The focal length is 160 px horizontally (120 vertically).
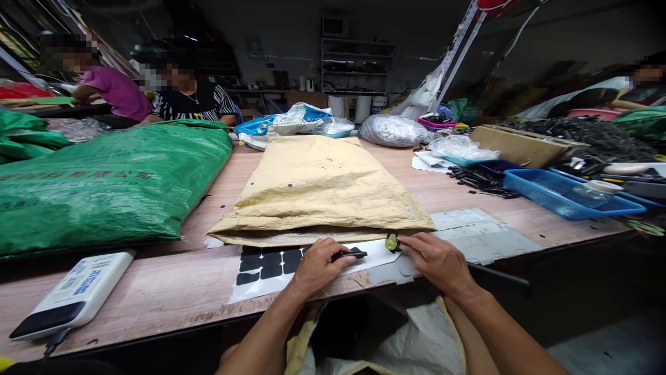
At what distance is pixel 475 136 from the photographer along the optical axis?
0.818 metres

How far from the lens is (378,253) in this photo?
35.7 cm

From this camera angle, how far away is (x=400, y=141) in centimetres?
90.3

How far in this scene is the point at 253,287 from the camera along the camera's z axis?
293 millimetres

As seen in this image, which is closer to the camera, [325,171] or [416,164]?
[325,171]

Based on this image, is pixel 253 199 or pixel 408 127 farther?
pixel 408 127

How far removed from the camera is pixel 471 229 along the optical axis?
0.428 metres

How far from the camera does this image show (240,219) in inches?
13.91

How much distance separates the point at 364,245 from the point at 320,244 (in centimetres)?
11.0

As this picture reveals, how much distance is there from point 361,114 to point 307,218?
13.399 feet

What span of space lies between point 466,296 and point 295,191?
44.0 cm

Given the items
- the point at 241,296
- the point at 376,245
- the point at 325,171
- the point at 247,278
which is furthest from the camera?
the point at 325,171

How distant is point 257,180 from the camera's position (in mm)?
499

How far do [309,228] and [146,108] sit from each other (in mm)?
2496

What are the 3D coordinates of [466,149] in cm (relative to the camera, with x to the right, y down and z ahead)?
(57.9, -21.5, 71.1)

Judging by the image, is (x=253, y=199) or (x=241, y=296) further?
(x=253, y=199)

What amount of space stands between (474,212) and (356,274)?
1.439 ft

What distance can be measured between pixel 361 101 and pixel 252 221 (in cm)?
423.6

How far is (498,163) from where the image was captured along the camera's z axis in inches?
29.29

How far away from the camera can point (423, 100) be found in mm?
1140

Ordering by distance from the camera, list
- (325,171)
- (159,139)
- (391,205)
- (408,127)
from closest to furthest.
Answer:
(391,205), (325,171), (159,139), (408,127)

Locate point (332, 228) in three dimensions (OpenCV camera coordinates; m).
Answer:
(-0.005, 0.139, 0.403)

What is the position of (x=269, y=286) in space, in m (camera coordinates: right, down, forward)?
(-0.119, 0.242, 0.295)
